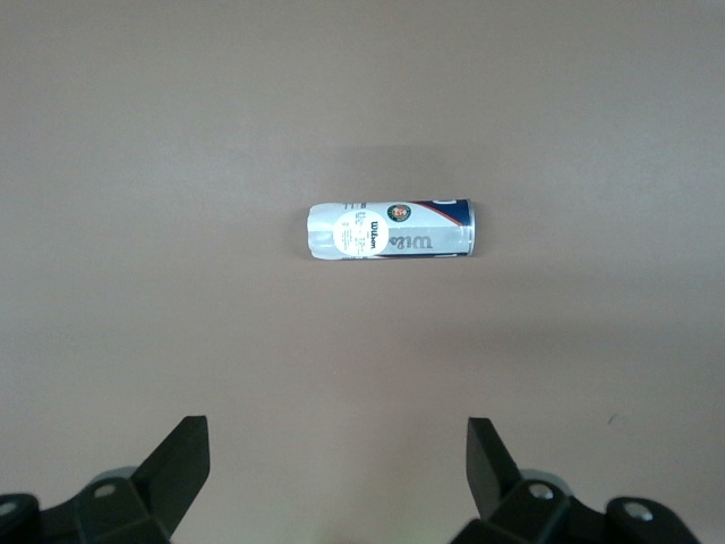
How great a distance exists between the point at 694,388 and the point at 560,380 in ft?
0.64

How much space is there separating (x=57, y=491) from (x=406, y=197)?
718 millimetres

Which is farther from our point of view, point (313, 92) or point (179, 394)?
point (179, 394)

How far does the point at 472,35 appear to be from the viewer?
1.905ft

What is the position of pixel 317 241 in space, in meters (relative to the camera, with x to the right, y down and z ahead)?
(-0.061, -0.044, 0.559)

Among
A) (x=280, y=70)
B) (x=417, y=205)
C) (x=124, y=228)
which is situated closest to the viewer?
(x=417, y=205)

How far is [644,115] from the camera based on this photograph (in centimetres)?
58.4

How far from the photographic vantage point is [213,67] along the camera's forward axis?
600mm

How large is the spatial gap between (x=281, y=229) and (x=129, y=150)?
244 mm

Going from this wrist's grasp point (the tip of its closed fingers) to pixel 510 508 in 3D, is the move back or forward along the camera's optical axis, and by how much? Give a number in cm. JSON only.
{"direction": "back", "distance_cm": 6.5}

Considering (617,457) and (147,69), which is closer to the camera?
(147,69)

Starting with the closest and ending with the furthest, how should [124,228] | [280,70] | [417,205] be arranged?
[417,205] → [280,70] → [124,228]

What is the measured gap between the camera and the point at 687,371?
627mm

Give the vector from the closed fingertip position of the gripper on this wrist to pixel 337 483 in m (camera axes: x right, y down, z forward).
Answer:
(-0.035, 0.256, 0.510)

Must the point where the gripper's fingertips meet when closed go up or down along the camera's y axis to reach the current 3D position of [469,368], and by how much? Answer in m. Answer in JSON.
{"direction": "down", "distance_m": 0.072}

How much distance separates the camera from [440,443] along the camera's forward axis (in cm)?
65.9

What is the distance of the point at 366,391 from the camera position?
2.143 ft

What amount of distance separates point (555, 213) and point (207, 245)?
1.621 feet

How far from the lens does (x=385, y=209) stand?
0.56 m

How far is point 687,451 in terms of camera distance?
0.64 meters

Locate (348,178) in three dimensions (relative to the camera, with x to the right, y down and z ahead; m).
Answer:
(-0.025, -0.137, 0.613)

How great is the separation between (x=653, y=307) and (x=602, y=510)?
0.30m

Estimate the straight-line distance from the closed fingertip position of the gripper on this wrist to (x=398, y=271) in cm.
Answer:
47.2

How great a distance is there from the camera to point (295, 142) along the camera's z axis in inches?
23.99

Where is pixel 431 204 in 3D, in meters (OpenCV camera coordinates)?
(0.082, -0.092, 0.557)

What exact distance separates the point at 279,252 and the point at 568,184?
0.41 metres

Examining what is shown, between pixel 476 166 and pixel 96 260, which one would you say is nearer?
pixel 476 166
